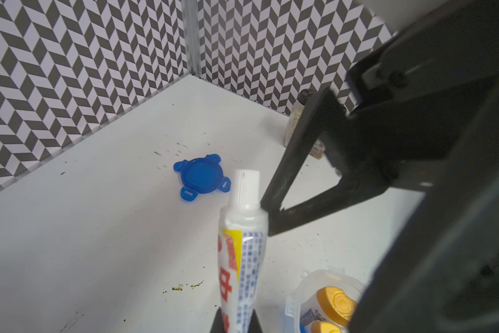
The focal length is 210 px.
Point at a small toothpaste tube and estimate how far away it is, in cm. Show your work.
Pixel: (242, 276)
Opposite edges: (218, 260), (262, 263)
Span in pixels = sqrt((262 - 218)^2 + (263 - 260)^2) = 44 px
Actual span ≈ 1.8 cm
Distance from the camera = focal length * actual span / span in pixels = 210 * 1.8 / 44 = 8.6 cm
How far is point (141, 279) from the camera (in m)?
0.309
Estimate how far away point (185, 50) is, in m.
0.637
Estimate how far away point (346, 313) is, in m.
0.183
